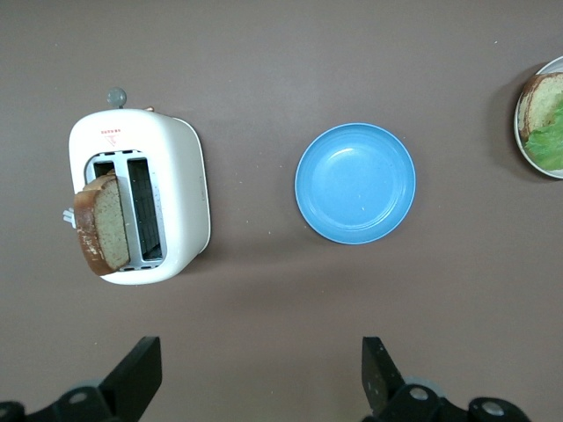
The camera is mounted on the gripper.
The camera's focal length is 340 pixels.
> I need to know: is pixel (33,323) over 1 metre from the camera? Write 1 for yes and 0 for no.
0
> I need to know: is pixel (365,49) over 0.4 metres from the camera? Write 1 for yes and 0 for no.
1
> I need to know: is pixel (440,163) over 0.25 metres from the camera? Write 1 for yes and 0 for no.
1
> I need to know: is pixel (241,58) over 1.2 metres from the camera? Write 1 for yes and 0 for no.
0
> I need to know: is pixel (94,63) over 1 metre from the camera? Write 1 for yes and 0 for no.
0
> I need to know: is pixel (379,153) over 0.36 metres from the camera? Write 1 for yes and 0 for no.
1
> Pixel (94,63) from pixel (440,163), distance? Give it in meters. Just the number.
0.594
